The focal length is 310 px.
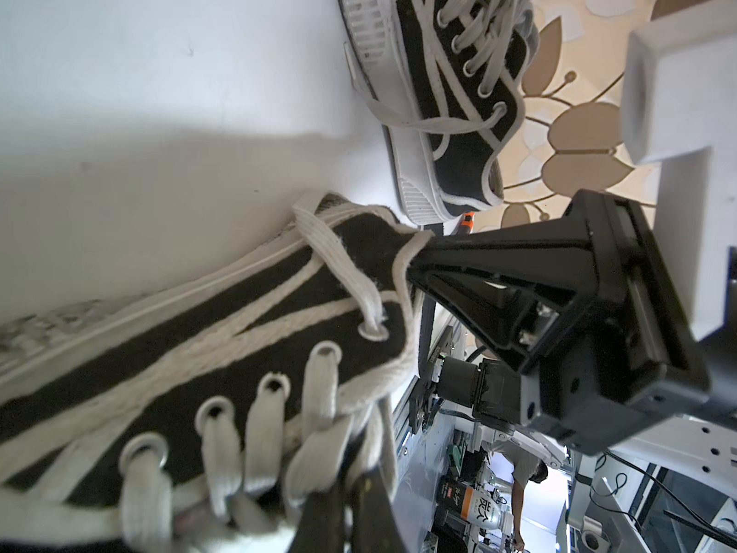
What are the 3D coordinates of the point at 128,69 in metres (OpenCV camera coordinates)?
(-0.068, -0.055, 0.082)

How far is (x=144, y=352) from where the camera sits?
3.10 inches

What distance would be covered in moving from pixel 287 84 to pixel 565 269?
150mm

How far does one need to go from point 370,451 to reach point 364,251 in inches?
2.58

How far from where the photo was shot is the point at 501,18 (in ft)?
0.610

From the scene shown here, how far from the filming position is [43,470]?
0.060 m

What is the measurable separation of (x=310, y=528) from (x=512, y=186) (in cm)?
70.6

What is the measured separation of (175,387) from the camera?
3.01 inches

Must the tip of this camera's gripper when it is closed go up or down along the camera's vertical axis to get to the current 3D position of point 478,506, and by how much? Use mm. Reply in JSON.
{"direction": "down", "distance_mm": 477}

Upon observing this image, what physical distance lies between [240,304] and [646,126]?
0.139 m

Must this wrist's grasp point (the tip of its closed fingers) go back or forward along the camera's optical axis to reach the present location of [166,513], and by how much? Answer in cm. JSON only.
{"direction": "back", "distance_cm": 2.8}

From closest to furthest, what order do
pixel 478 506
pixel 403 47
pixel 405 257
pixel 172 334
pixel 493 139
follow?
pixel 172 334, pixel 405 257, pixel 403 47, pixel 493 139, pixel 478 506

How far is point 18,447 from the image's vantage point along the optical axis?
0.195 ft

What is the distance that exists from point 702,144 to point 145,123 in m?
0.173

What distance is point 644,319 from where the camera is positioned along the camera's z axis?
12.9 cm

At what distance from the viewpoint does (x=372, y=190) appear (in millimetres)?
236

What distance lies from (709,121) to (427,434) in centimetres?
56.1

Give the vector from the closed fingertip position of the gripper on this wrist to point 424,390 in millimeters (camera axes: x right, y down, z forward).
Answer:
(89, 110, 378)

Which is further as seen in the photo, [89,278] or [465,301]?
[465,301]

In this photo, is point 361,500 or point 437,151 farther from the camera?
point 437,151

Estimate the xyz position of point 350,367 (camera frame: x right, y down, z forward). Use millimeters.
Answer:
(-6, 25, 91)

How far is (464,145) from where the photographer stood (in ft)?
0.688

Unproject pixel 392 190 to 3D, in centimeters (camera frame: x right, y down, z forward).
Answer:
(1.9, -6.9, 26.7)

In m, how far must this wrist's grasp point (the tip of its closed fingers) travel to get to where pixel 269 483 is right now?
0.028

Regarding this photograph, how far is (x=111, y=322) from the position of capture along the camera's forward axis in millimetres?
80

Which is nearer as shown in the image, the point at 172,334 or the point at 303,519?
the point at 303,519

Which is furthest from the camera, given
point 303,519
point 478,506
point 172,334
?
point 478,506
